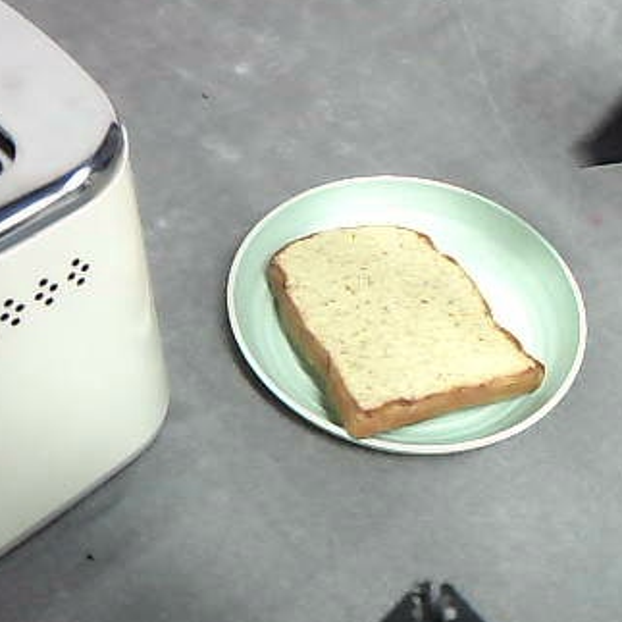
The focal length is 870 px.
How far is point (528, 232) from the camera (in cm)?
53.8
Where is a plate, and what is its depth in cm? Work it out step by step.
Pixel: (530, 291)
Opposite edges: (230, 314), (584, 314)
Size in the image = 584 - 230 = 354 px
True size ~ 20.0 cm
Depth = focal length * true size / size in the image = 870 * 20.0 / 354 = 49.2 cm
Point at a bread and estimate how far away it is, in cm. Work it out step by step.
Pixel: (403, 343)
Opposite edges: (301, 353), (480, 293)
Size in the image = sqrt((480 - 301)**2 + (353 - 293)**2) = 189 px
True size ~ 11.0 cm
Depth = focal length * true size / size in the image = 870 * 11.0 / 189 = 50.6 cm
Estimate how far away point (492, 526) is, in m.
0.437
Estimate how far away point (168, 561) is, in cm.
40.4
